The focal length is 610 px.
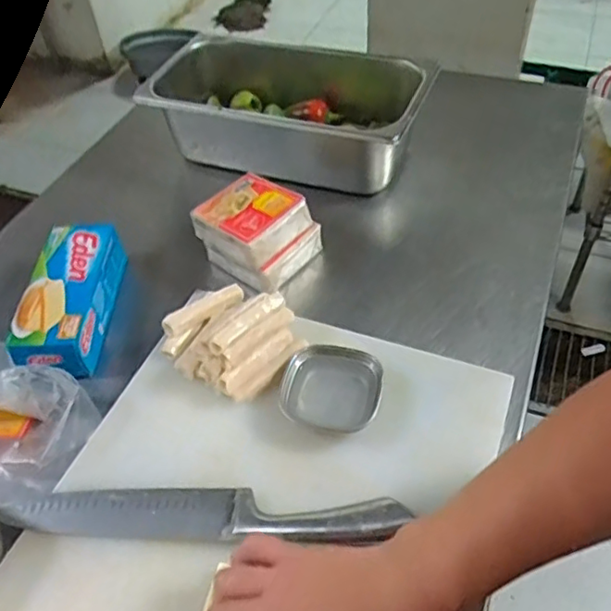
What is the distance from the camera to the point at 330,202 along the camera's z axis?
726mm

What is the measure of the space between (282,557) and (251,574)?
0.02 meters

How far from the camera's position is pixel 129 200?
76.0 cm

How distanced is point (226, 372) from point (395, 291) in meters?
0.21

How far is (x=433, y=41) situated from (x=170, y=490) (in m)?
1.15

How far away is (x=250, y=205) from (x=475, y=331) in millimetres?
250

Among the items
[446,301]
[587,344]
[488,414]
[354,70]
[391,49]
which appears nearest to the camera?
[488,414]

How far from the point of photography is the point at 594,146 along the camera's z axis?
138.9cm

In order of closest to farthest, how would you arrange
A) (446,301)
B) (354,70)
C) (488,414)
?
(488,414), (446,301), (354,70)

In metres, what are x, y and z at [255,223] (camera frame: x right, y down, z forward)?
(-0.048, -0.079, 0.588)

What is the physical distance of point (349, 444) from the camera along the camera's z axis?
19.11 inches

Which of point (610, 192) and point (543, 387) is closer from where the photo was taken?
point (610, 192)

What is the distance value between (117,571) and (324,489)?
157 mm

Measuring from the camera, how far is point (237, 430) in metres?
0.49

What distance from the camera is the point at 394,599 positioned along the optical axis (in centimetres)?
33.6

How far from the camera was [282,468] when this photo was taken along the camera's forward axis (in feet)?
1.55

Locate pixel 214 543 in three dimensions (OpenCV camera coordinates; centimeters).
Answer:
(-6.4, 16.7, 42.9)

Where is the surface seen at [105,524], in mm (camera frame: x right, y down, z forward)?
(-147, 160, 449)

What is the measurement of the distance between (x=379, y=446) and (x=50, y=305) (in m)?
0.32

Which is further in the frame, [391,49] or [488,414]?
[391,49]

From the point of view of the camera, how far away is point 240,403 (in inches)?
20.17

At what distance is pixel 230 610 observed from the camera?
0.35 meters

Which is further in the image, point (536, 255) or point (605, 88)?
point (605, 88)
